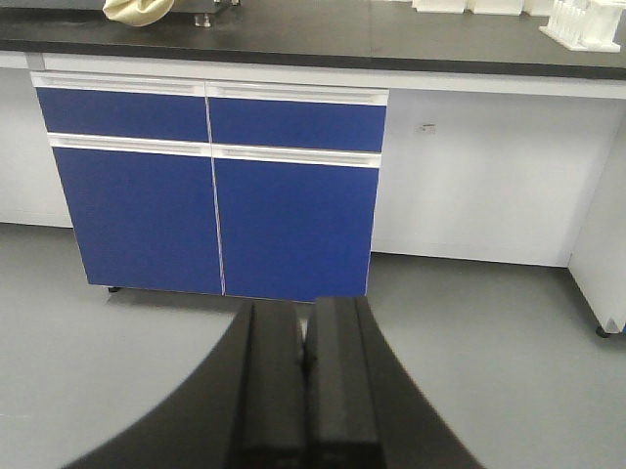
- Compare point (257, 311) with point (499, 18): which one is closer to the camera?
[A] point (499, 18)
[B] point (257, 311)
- [B]
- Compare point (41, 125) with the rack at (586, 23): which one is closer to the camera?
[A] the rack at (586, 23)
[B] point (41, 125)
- [A]
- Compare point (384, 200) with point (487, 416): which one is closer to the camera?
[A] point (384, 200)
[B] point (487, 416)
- [B]
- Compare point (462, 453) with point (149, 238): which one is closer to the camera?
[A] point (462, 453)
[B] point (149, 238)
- [A]
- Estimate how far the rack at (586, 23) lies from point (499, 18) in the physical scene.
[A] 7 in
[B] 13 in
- [B]
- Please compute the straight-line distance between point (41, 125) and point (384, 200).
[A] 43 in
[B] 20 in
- [A]
